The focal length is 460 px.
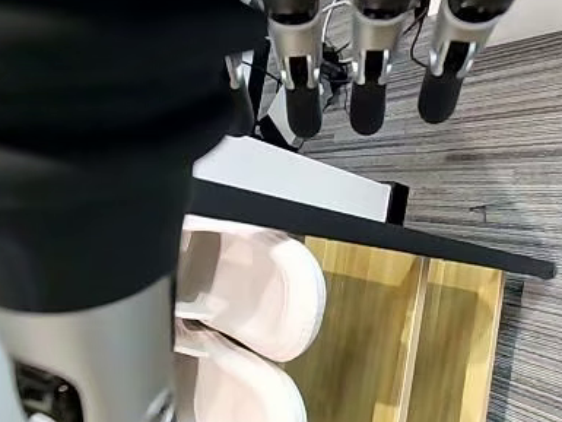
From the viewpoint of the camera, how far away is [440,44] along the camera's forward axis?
0.483 ft

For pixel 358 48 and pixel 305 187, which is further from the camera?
pixel 305 187

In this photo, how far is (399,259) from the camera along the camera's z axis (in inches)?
18.53

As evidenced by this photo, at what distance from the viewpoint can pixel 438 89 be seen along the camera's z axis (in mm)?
165

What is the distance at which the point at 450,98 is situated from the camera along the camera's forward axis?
16.8 centimetres

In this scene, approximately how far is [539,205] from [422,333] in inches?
9.44

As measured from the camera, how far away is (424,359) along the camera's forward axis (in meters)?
0.593

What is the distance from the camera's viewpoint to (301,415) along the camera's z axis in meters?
0.287

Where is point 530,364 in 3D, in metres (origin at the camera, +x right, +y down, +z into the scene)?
(0.328, 0.202, 0.602)

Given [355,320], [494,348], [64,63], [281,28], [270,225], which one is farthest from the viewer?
[494,348]

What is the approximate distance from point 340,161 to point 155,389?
882 millimetres

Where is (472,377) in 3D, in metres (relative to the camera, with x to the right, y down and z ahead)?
(0.236, 0.205, 0.563)

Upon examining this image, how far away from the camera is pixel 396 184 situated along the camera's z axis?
776mm

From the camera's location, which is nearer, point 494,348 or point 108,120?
point 108,120

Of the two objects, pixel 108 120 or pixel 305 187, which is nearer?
pixel 108 120

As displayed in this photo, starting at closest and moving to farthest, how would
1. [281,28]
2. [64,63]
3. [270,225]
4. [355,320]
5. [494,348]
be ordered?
1. [64,63]
2. [281,28]
3. [270,225]
4. [355,320]
5. [494,348]

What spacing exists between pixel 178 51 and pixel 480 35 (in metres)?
0.113

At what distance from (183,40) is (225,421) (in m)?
0.336

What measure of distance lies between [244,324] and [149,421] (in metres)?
0.272

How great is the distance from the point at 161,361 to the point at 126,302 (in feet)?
0.047

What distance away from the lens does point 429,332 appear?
59.4 cm

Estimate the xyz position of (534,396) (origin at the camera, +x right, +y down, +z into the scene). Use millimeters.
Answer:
(329, 240, 592)

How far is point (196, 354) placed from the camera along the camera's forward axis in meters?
0.364
